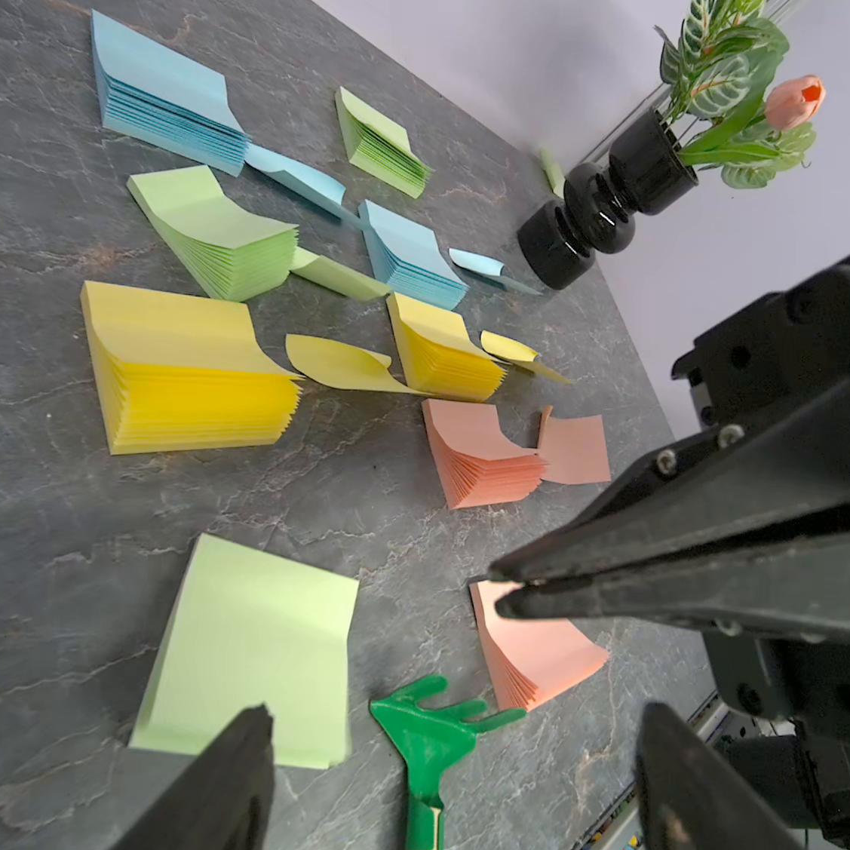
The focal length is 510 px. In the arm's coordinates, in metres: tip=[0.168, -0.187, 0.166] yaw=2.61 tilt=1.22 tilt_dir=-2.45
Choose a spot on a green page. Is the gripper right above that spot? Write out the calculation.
Green page: pixel (254, 645)
Going straight down, the gripper lands at: (166, 783)
Offset right in the image ≈ 0.016 m
Offset up in the image ≈ 0.044 m
Image right, in the arm's axes = (cos(yaw), sin(yaw)) = (cos(2.61), sin(2.61)) = (-0.862, 0.507)
Image up, in the arm's axes = (-sin(yaw), cos(yaw)) = (-0.507, -0.862)
Move = offset right · image right + offset up · image up = 0.016 · (-0.862, 0.507) + 0.044 · (-0.507, -0.862) = (-0.036, -0.030) m
Goal = tip + move = (0.168, -0.187) + (-0.036, -0.030) = (0.132, -0.217) m
Length of the move = √((-0.036)² + (-0.030)²) = 0.047 m
Lined up (within 0.02 m)? 0.047 ≥ 0.02, so no
